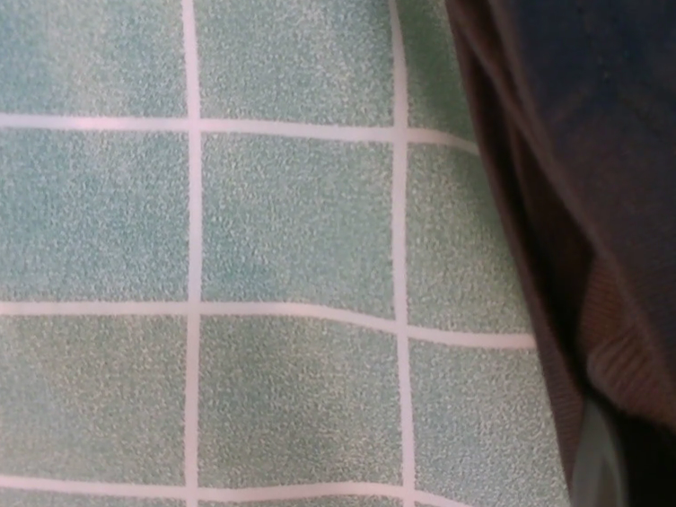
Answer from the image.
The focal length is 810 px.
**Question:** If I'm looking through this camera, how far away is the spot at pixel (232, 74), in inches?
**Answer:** 6.7

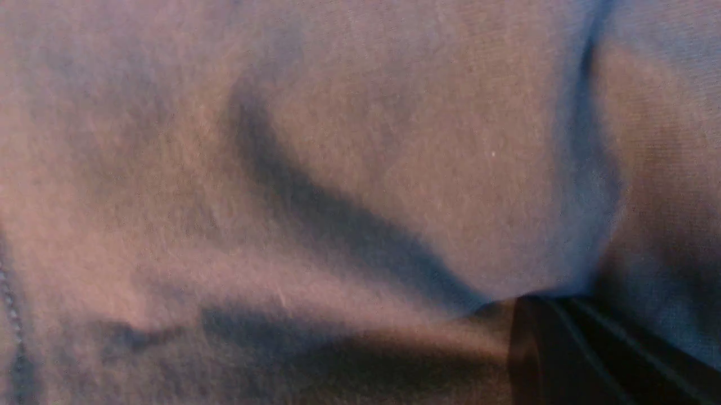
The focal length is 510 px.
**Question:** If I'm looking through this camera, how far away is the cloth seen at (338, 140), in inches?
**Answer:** 3.7

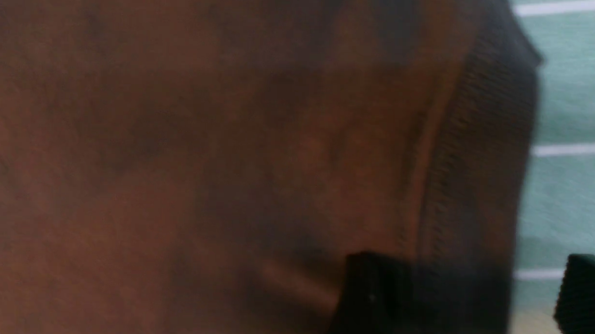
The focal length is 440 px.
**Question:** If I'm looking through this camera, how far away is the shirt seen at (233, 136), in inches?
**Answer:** 5.0

